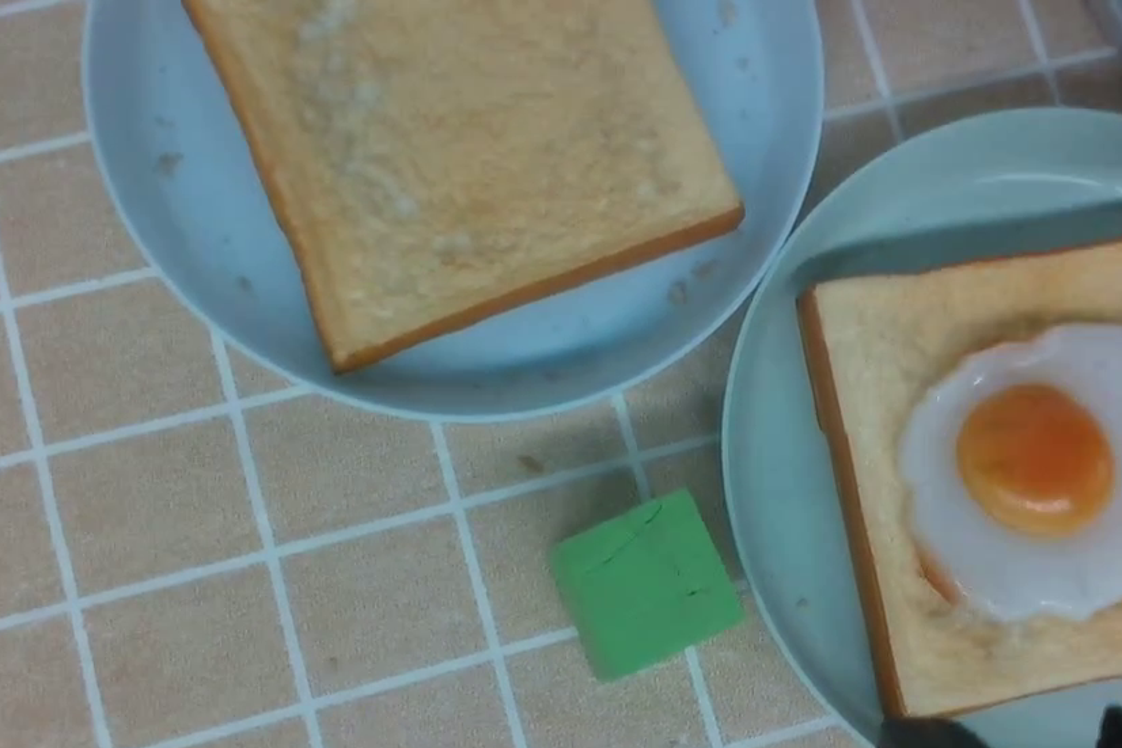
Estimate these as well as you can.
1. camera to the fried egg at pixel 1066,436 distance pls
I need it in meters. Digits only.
0.307
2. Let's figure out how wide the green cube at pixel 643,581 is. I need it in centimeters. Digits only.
3.7
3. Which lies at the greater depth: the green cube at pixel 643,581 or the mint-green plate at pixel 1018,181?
mint-green plate
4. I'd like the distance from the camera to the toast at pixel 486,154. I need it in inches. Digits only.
12.4
